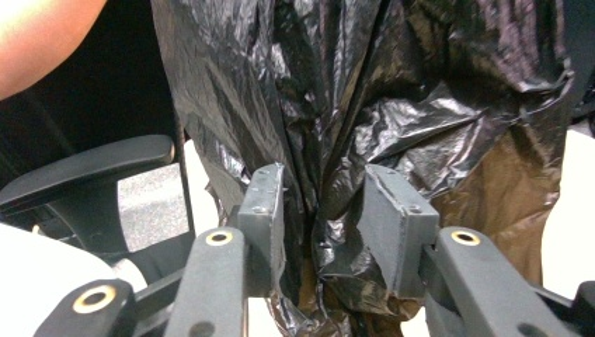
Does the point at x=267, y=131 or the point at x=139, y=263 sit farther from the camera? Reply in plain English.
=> The point at x=139, y=263 sits farther back.
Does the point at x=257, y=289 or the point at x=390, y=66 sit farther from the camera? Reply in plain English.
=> The point at x=390, y=66 sits farther back.
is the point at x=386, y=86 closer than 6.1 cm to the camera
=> No
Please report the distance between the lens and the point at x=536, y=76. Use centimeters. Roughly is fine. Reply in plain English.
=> Its depth is about 13 cm.
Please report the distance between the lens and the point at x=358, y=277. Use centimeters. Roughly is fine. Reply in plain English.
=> Close to 11 cm.
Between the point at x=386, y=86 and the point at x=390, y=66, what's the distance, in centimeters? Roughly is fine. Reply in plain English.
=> It's about 1 cm.
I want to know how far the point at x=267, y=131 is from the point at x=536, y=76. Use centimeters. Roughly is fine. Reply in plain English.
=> 12 cm
